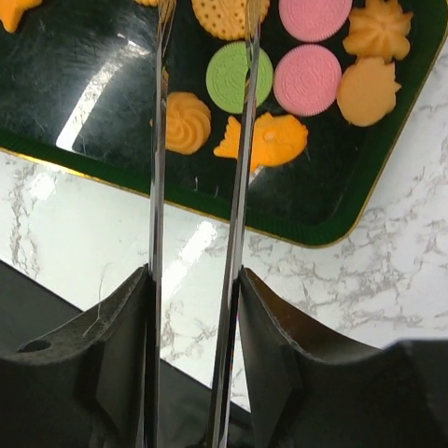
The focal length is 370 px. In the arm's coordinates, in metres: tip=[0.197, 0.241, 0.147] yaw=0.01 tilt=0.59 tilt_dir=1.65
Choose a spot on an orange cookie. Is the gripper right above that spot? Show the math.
Orange cookie: at (369, 88)
Spot straight below the gripper: (202, 209)
Error right in the picture ≈ 0.108 m
Error up in the picture ≈ 0.081 m
Picture right, in the arm's axes = (cos(yaw), sin(yaw)) = (cos(0.01), sin(0.01)) = (1.000, 0.010)
Picture up, in the arm's axes = (-sin(yaw), cos(yaw)) = (-0.010, 1.000)
Move = error right × picture right + error up × picture up = 0.108 × (1.000, 0.010) + 0.081 × (-0.010, 1.000) = (0.107, 0.082) m
New position = tip + move = (0.197, 0.241) + (0.107, 0.082) = (0.304, 0.323) m
Distance to move = √(0.107² + 0.082²) = 0.135 m
Lined up (within 0.02 m)? 0.135 ≥ 0.02, so no
